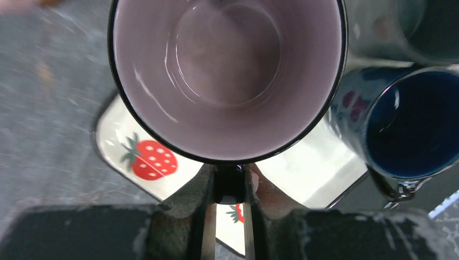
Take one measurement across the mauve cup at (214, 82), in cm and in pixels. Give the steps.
Physical size ≈ 8.8 cm
Edges: (116, 82), (338, 82)
Apparent size = 338 - 116 = 222 px
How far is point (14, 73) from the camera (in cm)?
23.4
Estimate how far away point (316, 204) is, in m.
0.287
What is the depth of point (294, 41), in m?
0.120
